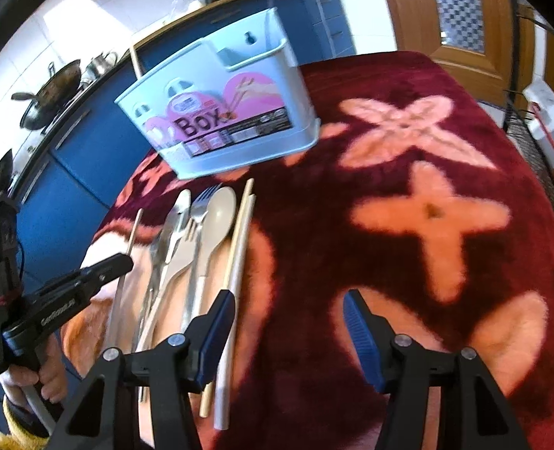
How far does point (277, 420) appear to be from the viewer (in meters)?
0.097

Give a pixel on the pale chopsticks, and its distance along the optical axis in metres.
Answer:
[235,259], 0.165 metres

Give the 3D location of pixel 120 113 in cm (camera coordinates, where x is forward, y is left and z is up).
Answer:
(55.0, 48.1, 34.4)

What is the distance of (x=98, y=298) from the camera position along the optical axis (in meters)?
0.218

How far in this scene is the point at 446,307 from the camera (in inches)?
3.81

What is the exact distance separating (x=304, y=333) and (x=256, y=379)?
0.132 feet

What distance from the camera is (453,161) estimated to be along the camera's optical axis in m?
0.147

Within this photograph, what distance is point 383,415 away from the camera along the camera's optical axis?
0.263 ft

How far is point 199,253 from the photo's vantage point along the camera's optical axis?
18.8 centimetres

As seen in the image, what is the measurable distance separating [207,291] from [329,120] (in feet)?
0.695

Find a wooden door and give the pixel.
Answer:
[461, 8]

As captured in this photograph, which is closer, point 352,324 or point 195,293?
point 352,324

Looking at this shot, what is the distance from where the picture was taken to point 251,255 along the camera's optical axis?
16.7 centimetres

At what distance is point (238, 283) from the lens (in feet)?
0.510

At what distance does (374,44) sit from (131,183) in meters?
1.555

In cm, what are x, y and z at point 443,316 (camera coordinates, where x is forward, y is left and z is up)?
(9.5, -8.7, -4.7)

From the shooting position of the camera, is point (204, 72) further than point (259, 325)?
Yes

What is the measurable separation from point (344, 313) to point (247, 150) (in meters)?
0.187

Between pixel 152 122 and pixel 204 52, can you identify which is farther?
pixel 152 122
